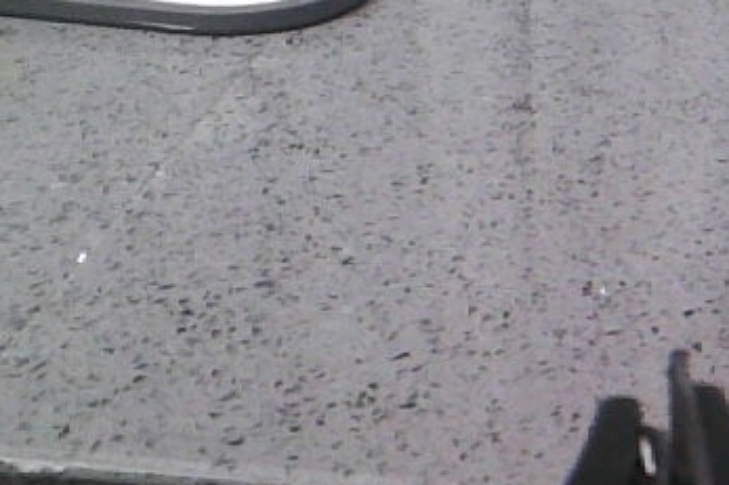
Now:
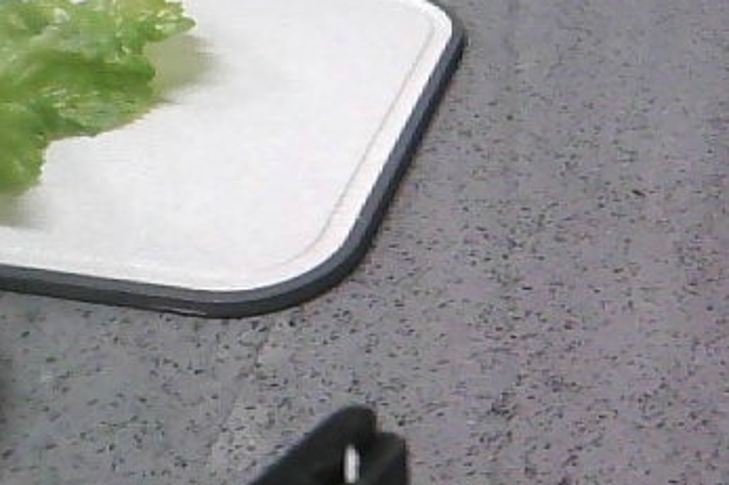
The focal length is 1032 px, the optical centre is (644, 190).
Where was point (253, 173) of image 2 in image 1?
out of view
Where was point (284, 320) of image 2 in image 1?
[281, 39]
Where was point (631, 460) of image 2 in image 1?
[672, 145]
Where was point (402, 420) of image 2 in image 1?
[412, 111]
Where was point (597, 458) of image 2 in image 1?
[634, 143]
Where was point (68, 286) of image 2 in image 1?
[42, 1]
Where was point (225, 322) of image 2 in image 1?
[215, 38]
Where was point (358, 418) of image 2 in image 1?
on the gripper
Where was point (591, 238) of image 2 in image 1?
out of view
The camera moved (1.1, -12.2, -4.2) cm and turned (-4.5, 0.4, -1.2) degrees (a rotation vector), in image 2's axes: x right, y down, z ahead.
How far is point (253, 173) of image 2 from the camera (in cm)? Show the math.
Same point in image 1: out of view, so can't triangulate
Depth by eye ≈ 42.3 cm
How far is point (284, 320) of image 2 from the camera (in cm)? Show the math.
Same point in image 1: (281, 39)
Lens distortion: small
Without the rotation = (281, 39) rotated by (4.5, -0.4, 1.2) degrees = (271, -53)
Parallax in y = -53 - 320 = -373 px
Pixels from centre = -53 - 190 = -243 px
Depth = (focal length × move down - pixels from centre × move ahead) / parallax = (1032 × (-12.2) - (-243) × (-4.2)) / (-373) = (-12590.4 - 1020.6) / (-373) = -13611 / (-373) = 36.5 cm
